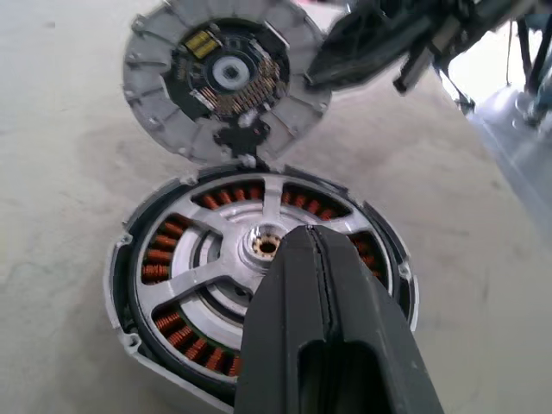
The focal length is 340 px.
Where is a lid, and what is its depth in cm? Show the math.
Location: (216, 90)
Edges: (123, 81), (304, 81)
Size in pixels = 304 - 123 = 181 px
Real size: about 8.0 cm
Depth = focal length * real size / size in pixels = 340 * 8.0 / 181 = 15.0 cm
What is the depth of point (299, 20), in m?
0.153
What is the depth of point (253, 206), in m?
0.135
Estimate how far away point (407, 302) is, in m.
0.112
